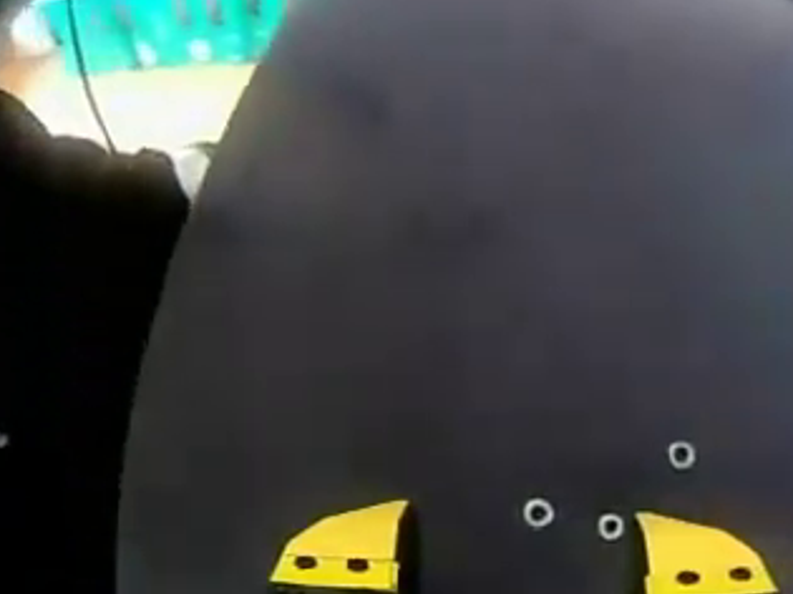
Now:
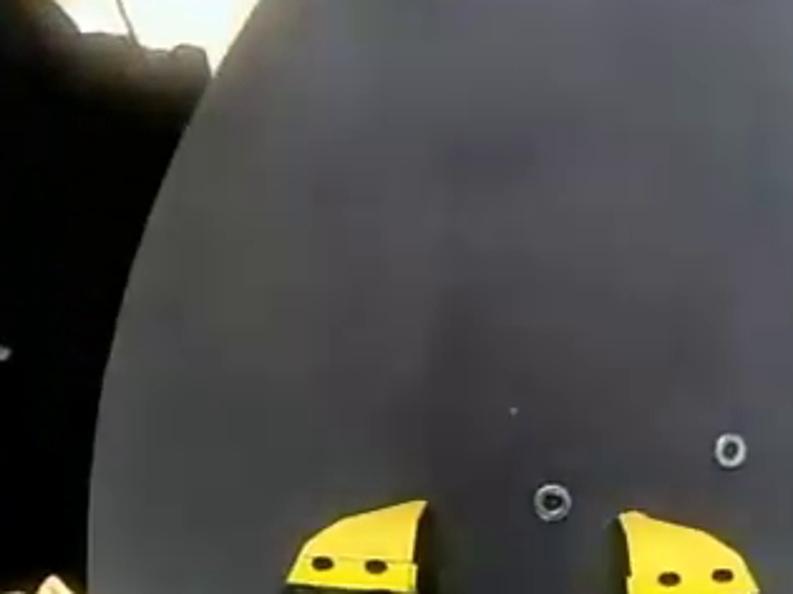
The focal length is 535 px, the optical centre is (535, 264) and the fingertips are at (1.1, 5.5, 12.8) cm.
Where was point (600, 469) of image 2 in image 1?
[573, 481]
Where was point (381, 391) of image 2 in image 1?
[375, 431]
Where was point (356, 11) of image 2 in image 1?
[323, 118]
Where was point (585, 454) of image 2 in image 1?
[555, 470]
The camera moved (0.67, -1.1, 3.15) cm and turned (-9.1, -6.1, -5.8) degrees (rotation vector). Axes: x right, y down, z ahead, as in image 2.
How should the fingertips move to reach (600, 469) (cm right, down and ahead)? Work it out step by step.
In image 1: (573, 481)
Lens distortion: small
With the camera's turn undone = (573, 481) rotated by (9.1, 6.1, 5.8) degrees = (610, 395)
Disparity in y = 395 − 469 = -74 px
Pixels from centre = 395 − 264 = 131 px
Depth = (focal length × move down − pixels from centre × move ahead) / disparity = (535 × (-1.1) − 131 × 3.15) / (-74) = (-588.5 − 412.65) / (-74) = -1001.15 / (-74) = 13.5 cm
Right of the camera ≈ 1.7 cm
Down from the camera ≈ 5.5 cm
From the fingertips = (right, down, depth) − fingertips = (1.7, 5.5, 13.5) − (1.1, 5.5, 12.8) = (0.6, 0.0, 0.7) cm
Between the fingers? maybe
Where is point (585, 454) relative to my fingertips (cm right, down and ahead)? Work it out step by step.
In image 1: (555, 470)
Lens distortion: small
With the camera's turn undone = (555, 470) rotated by (9.1, 6.1, 5.8) degrees = (594, 382)
Disparity in y = 382 − 454 = -72 px
Pixels from centre = 382 − 264 = 118 px
Depth = (focal length × move down − pixels from centre × move ahead) / disparity = (535 × (-1.1) − 118 × 3.15) / (-72) = (-588.5 − 371.7) / (-72) = -960.2 / (-72) = 13.3 cm
Right of the camera ≈ 1.3 cm
Down from the camera ≈ 5.0 cm
From the fingertips = (right, down, depth) − fingertips = (1.3, 5.0, 13.3) − (1.1, 5.5, 12.8) = (0.2, -0.5, 0.5) cm
Between the fingers? maybe
